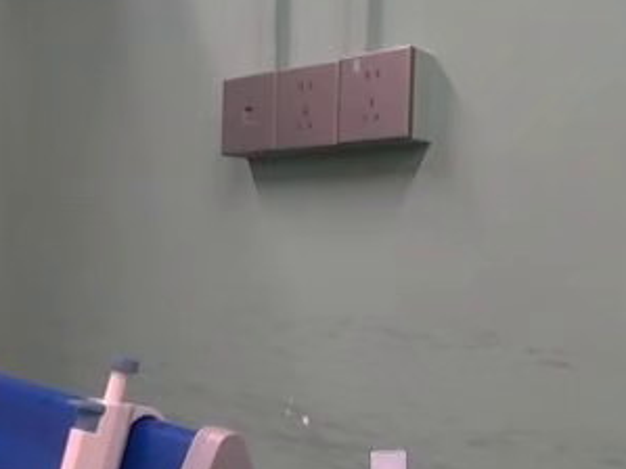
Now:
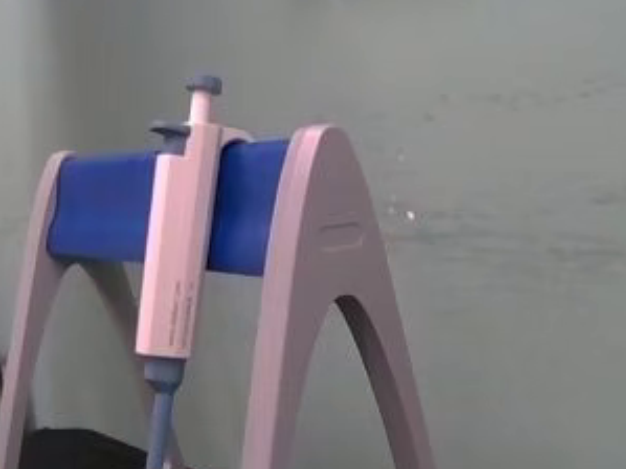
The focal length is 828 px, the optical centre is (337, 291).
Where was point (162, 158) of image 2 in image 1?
[74, 432]
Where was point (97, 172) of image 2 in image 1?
[11, 400]
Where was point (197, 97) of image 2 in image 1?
[115, 377]
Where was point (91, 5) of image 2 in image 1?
[27, 157]
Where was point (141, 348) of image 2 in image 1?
out of view
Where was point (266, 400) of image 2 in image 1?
out of view
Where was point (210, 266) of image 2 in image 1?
out of view
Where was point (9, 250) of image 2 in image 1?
out of view
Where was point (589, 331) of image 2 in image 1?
out of view
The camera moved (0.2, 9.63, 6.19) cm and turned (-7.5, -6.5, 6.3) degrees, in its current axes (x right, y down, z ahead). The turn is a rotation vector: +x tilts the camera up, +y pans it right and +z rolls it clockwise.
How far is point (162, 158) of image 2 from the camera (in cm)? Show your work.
In image 1: (74, 432)
Lens distortion: small
Corrected for the turn = (74, 432) rotated by (7.5, 6.5, -6.3) degrees = (188, 342)
Shift in y = 342 - 158 = 184 px
Pixels from centre = 342 - 291 = 51 px
Depth = (focal length * move down - pixels from centre * move ahead) / shift = (828 * 9.63 - 51 * 6.19) / 184 = (7973.64 - 315.69) / 184 = 7657.95 / 184 = 41.6 cm
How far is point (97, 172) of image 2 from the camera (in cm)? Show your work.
In image 1: (11, 400)
Lens distortion: small
Corrected for the turn = (11, 400) rotated by (7.5, 6.5, -6.3) degrees = (125, 318)
Shift in y = 318 - 172 = 146 px
Pixels from centre = 318 - 291 = 27 px
Depth = (focal length * move down - pixels from centre * move ahead) / shift = (828 * 9.63 - 27 * 6.19) / 146 = (7973.64 - 167.13) / 146 = 7806.51 / 146 = 53.5 cm
